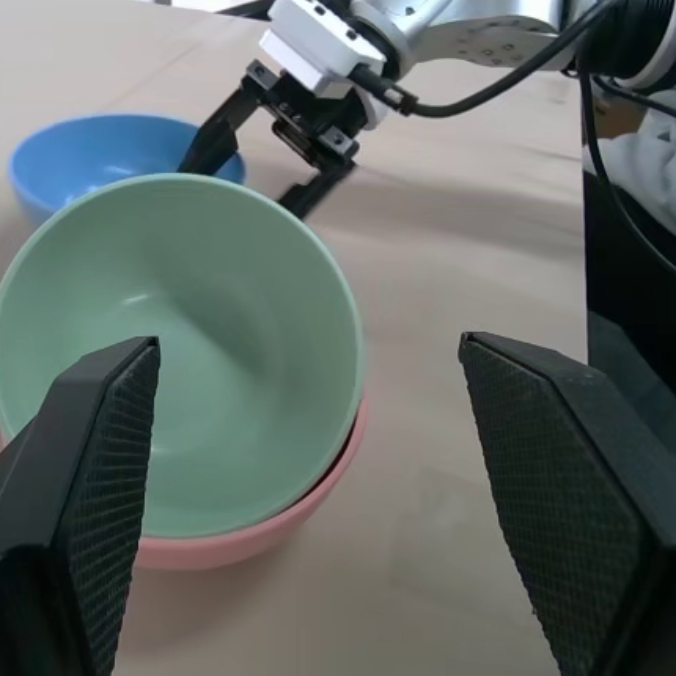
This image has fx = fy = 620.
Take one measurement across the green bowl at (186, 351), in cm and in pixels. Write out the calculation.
True size ≈ 13.1 cm
Opposite edges: (29, 240), (334, 457)
Apparent size = √((334 − 29)² + (457 − 240)²) = 374 px
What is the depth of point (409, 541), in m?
0.242
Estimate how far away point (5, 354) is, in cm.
21.3
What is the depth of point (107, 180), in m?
0.402
